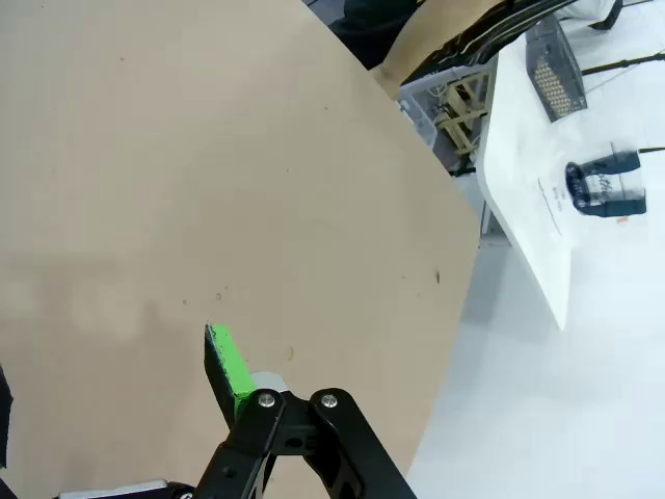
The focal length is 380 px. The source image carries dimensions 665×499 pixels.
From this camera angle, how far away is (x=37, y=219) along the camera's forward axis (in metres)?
0.224

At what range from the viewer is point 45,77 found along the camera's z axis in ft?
0.755

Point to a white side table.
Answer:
(530, 218)

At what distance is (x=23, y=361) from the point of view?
0.697 feet

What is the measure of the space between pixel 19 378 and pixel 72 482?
0.313ft

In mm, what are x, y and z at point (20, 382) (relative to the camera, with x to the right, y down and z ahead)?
(-246, 98, 209)

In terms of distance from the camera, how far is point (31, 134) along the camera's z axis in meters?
0.226

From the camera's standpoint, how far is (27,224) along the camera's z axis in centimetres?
22.2

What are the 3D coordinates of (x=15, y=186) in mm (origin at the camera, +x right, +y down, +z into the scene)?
(-255, -56, 221)

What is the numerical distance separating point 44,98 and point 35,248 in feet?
0.425

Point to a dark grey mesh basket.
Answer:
(556, 71)

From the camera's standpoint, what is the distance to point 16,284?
0.216m

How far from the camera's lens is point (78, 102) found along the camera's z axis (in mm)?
237

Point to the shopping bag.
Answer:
(602, 186)

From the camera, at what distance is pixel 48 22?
232 mm
